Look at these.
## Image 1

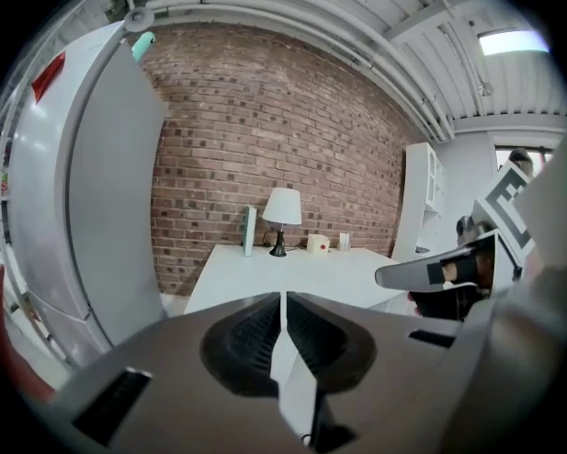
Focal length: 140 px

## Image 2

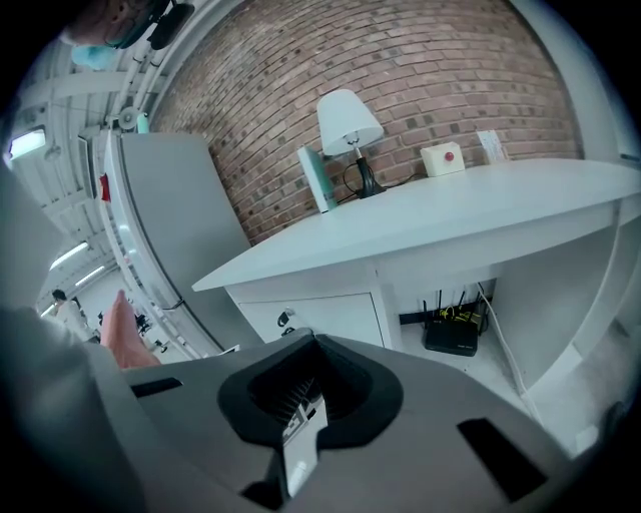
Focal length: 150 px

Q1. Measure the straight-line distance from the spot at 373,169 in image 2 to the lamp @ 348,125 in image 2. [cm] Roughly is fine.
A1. Roughly 25 centimetres in a straight line.

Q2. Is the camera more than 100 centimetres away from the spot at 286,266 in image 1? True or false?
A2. False.

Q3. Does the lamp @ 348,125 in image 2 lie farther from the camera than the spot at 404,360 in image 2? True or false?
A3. True.

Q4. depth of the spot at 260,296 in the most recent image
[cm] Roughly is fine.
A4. It's 26 centimetres away.

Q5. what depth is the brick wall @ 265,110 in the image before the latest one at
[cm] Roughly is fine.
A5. Depth: 67 centimetres.

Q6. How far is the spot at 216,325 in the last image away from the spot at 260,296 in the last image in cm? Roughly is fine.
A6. Close to 48 centimetres.

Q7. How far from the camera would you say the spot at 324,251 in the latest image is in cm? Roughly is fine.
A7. 12 centimetres.

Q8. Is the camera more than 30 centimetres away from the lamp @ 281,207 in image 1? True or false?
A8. True.

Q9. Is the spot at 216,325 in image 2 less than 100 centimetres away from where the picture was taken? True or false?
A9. True.

